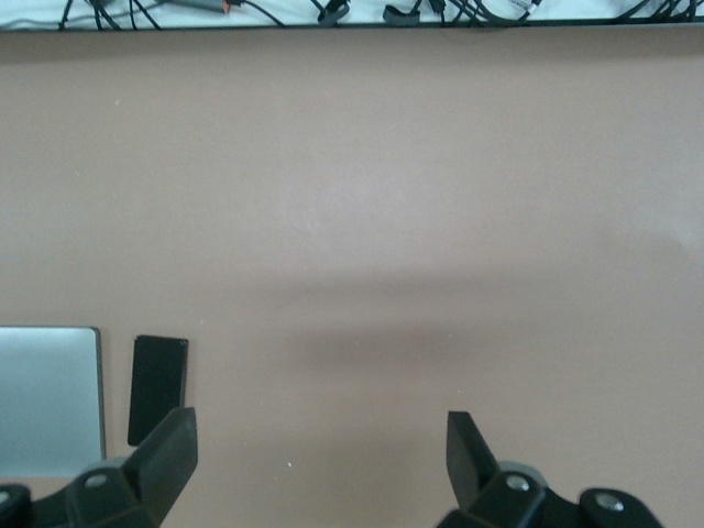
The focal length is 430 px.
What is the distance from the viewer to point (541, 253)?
571 millimetres

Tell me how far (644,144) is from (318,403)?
22.02 inches

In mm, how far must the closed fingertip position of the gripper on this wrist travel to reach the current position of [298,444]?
476

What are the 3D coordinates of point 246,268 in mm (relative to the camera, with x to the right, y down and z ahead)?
(-146, 4, 577)

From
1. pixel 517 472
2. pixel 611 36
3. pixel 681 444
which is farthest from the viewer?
pixel 681 444

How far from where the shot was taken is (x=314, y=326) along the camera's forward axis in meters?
0.58

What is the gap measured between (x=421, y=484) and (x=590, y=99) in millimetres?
571

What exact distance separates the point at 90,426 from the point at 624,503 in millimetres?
678

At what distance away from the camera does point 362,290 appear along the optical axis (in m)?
0.58

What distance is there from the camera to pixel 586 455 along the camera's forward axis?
0.59 meters

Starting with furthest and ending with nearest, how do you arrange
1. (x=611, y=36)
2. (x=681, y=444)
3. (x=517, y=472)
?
(x=681, y=444) → (x=611, y=36) → (x=517, y=472)

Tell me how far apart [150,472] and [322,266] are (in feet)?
1.52

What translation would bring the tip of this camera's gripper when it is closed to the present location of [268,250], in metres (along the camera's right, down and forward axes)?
(-0.105, -0.081, 0.411)

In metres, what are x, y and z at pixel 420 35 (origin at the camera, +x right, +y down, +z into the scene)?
(0.086, -0.299, 0.550)

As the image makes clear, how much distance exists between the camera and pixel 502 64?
55.2 centimetres

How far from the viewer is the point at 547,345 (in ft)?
1.91

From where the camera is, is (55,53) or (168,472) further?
(55,53)

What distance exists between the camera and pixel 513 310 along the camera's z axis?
57.8cm

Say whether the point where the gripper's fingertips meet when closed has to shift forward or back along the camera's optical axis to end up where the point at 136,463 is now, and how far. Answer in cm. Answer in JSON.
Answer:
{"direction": "back", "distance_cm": 4.9}

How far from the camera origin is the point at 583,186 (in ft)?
1.85

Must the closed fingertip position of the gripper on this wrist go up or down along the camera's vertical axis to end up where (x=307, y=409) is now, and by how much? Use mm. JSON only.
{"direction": "down", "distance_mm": 140}

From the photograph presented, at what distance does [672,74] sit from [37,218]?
86.7 cm

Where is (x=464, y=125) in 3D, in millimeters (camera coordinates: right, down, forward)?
(145, -184, 559)

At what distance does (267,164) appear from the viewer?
566 mm

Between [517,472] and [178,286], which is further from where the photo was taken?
[178,286]

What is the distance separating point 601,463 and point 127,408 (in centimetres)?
67.1
